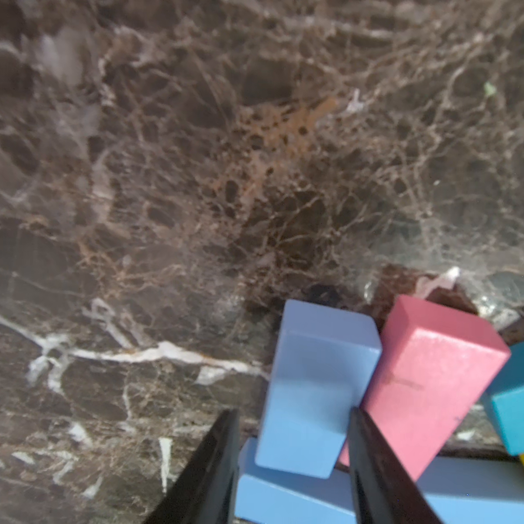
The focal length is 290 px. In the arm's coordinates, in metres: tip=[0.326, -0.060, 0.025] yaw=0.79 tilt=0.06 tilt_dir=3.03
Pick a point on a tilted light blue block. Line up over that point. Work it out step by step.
Tilted light blue block: pixel (314, 386)
Going straight down, the gripper lands at: (294, 423)
Offset right in the picture ~ 0.006 m
Offset up in the picture ~ 0.016 m
Picture right, in the arm's axes = (cos(yaw), sin(yaw)) = (cos(0.79), sin(0.79)) = (0.704, 0.710)
Picture up, in the arm's axes = (-sin(yaw), cos(yaw)) = (-0.710, 0.704)
Move = offset right * picture right + offset up * picture up = 0.006 * (0.704, 0.710) + 0.016 * (-0.710, 0.704) = (-0.007, 0.016) m
Target = tip + move = (0.326, -0.060) + (-0.007, 0.016) = (0.319, -0.044) m
Length of the move = sqrt((-0.007)**2 + 0.016**2) = 0.017 m
Lined up before moving (within 0.02 m)? 0.017 < 0.02, so yes
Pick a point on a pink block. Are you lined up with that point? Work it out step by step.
Pink block: pixel (432, 377)
Going straight down, the gripper lands at: (294, 423)
Offset right in the picture ~ 0.040 m
Offset up in the picture ~ 0.022 m
Picture right, in the arm's axes = (cos(yaw), sin(yaw)) = (cos(0.79), sin(0.79)) = (0.704, 0.710)
Picture up, in the arm's axes = (-sin(yaw), cos(yaw)) = (-0.710, 0.704)
Move = offset right * picture right + offset up * picture up = 0.040 * (0.704, 0.710) + 0.022 * (-0.710, 0.704) = (0.013, 0.044) m
Target = tip + move = (0.326, -0.060) + (0.013, 0.044) = (0.339, -0.016) m
Length of the move = sqrt(0.013**2 + 0.044**2) = 0.046 m
Lined up (within 0.02 m)? 0.046 >= 0.02, so no
